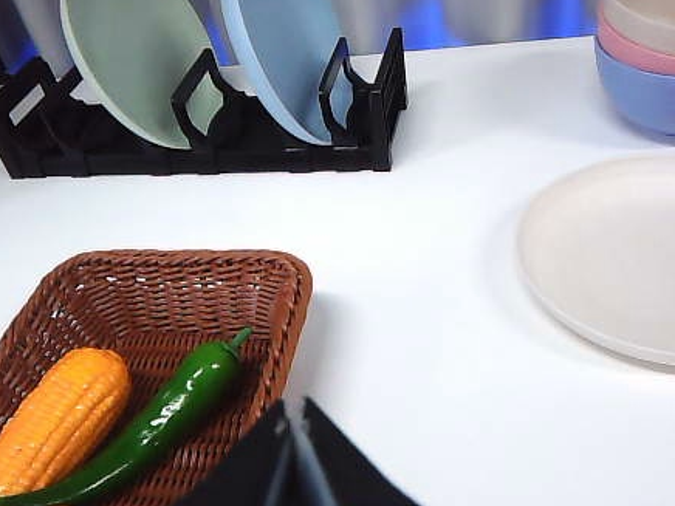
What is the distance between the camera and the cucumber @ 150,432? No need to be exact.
39cm

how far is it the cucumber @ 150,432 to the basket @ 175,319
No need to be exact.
11cm

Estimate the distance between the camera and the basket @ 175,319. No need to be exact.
48cm

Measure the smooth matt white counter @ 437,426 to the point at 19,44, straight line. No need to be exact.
75cm

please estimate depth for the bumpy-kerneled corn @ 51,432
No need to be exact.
38cm

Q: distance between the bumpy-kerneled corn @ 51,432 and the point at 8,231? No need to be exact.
32cm

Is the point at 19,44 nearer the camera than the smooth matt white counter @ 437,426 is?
No

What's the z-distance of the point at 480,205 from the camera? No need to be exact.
57cm

